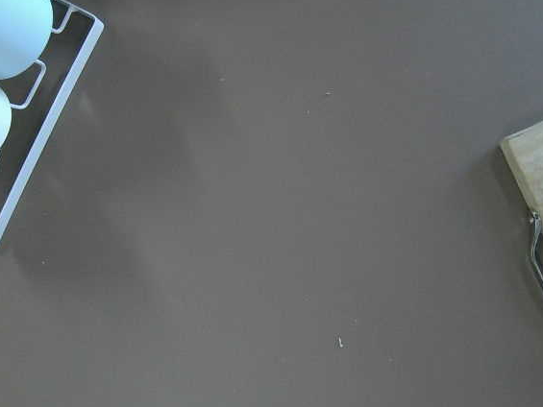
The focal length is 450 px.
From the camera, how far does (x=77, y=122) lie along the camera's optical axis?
389mm

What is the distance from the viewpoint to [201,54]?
38.1 cm

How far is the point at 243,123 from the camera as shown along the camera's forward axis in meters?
0.38

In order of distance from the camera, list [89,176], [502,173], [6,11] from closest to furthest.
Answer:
[6,11] → [502,173] → [89,176]

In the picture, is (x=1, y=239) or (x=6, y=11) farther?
(x=1, y=239)

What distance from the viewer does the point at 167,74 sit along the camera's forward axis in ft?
1.26

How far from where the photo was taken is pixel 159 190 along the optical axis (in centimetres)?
38.2

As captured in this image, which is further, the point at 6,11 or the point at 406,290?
the point at 406,290

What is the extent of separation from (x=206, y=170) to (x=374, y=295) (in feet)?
0.57

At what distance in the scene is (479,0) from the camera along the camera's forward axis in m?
0.36

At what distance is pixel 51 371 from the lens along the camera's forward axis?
1.270 feet

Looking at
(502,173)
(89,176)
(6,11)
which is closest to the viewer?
(6,11)

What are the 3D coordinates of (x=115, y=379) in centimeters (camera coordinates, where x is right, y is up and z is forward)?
(-13.3, -15.0, 38.3)

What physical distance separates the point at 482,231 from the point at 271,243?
0.563 feet

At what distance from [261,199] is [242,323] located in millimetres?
105

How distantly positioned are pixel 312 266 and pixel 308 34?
195 mm

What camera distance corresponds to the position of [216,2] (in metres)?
0.38

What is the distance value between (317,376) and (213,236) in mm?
144

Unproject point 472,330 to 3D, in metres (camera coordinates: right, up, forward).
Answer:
(0.161, -0.102, 0.360)

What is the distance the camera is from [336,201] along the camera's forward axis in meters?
0.37

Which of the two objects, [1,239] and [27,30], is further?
[1,239]

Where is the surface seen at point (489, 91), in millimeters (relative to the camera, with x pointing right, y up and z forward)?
(177, 91, 362)

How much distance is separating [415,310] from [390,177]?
4.35 inches
